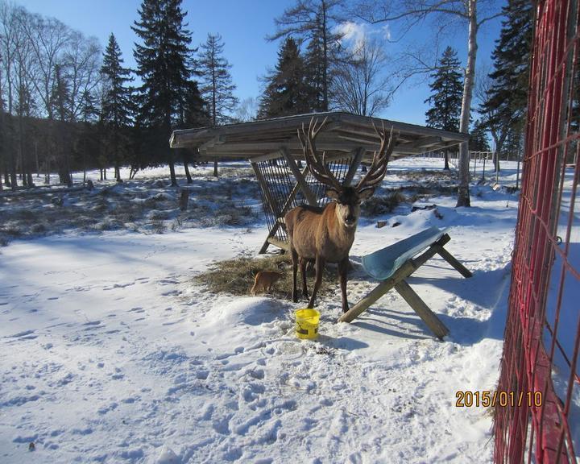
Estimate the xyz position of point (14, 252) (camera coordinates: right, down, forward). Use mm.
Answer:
(-7503, 559, 9461)

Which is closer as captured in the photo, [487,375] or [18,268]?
[487,375]

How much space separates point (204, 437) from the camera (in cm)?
266

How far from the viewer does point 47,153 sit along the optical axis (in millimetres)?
44000

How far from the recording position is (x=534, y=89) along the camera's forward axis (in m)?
2.39

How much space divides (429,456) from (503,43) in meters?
28.4

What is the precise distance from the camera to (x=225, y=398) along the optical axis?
3.12 meters

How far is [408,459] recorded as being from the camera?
2.51 metres

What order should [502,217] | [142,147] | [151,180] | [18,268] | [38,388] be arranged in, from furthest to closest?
1. [151,180]
2. [142,147]
3. [502,217]
4. [18,268]
5. [38,388]

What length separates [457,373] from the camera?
3439 millimetres

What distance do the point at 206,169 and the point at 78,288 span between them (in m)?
35.0

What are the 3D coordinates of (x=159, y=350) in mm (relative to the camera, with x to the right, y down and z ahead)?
(-1466, 1330, 3920)

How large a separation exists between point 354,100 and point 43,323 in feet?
88.2

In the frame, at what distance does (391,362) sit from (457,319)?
1.37 m

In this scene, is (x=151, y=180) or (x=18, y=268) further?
(x=151, y=180)

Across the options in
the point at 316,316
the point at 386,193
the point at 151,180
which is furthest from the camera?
the point at 151,180

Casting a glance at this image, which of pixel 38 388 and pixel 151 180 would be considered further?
pixel 151 180

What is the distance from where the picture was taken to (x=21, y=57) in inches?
1168

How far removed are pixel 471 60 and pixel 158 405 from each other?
1367 cm

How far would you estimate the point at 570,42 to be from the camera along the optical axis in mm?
1062

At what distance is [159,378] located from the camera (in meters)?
3.38

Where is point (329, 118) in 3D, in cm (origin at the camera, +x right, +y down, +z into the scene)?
(64, -182, 558)

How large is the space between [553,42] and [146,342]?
14.6 feet
